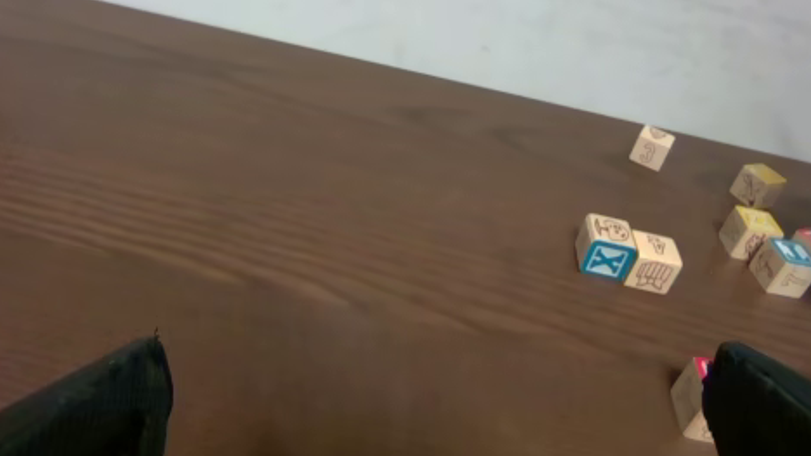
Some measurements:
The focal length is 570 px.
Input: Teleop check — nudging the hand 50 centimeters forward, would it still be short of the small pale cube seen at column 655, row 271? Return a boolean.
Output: False
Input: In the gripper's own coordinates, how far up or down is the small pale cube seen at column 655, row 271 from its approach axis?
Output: Go 15.2 centimeters down.
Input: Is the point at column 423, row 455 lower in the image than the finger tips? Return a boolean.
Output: True.
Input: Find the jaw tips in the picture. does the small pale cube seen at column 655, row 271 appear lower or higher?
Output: In the picture, the small pale cube seen at column 655, row 271 appears higher than the jaw tips.
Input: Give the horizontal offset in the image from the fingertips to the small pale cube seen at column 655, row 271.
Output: Something like 14.4 centimeters to the right.
